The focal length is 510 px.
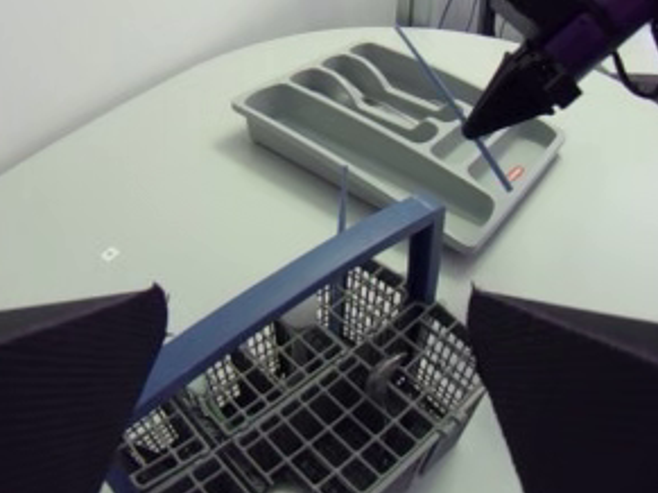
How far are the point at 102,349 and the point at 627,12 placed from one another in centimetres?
40.4

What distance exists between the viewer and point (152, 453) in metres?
0.260

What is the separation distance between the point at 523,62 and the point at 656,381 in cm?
36.4

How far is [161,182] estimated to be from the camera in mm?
607

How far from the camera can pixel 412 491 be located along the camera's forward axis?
1.160 feet

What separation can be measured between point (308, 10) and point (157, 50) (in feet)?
1.347

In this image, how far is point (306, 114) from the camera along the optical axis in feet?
2.192

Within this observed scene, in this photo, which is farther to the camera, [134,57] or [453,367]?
[134,57]

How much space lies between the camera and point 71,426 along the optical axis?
0.226 ft

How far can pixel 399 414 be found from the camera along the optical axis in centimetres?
27.8

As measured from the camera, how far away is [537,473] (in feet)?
0.249

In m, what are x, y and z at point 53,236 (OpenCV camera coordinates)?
(-0.318, -0.003, 0.533)

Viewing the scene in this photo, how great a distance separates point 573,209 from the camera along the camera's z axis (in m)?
0.574

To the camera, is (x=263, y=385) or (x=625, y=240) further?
(x=625, y=240)

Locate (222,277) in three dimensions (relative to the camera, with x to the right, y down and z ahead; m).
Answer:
(-0.105, 0.032, 0.503)

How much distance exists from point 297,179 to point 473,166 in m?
0.211

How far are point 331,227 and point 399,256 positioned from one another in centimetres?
8.2

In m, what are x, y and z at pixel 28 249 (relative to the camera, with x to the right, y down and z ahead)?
(-0.342, 0.015, 0.516)

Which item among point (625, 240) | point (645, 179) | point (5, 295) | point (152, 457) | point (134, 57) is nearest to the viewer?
point (152, 457)

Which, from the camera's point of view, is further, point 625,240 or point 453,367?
point 625,240

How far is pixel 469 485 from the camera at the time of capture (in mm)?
355

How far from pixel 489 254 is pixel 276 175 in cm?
26.9

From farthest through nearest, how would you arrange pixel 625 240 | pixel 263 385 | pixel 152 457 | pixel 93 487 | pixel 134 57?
1. pixel 134 57
2. pixel 625 240
3. pixel 263 385
4. pixel 152 457
5. pixel 93 487
